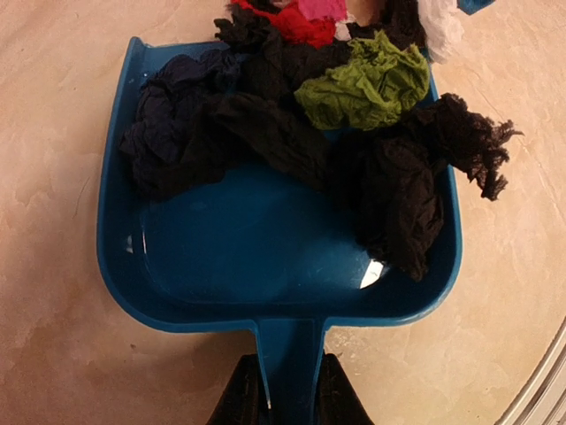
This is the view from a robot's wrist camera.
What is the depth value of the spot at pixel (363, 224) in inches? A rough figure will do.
4 inches
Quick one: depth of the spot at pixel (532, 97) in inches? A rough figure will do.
5 inches
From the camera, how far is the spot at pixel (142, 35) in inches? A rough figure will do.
5 inches
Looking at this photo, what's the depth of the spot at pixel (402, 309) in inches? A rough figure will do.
4 inches
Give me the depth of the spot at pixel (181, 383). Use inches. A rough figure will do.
4 inches
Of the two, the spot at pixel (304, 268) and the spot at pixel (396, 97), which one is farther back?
the spot at pixel (304, 268)
